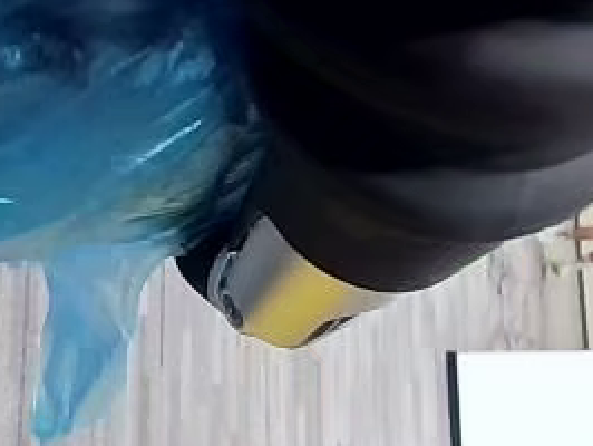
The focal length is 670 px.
Please compare the spot at (199, 123) and the spot at (571, 83) and say which is nearer to the camera. Answer: the spot at (571, 83)
In this picture, how far from the camera is the spot at (3, 239)? Answer: 9.5 cm
Is the spot at (268, 186) nearer the camera than the spot at (424, 59), or is it the reverse? Answer: the spot at (424, 59)
Tell me the distance from the camera to the spot at (217, 12). Answer: 7.9 cm
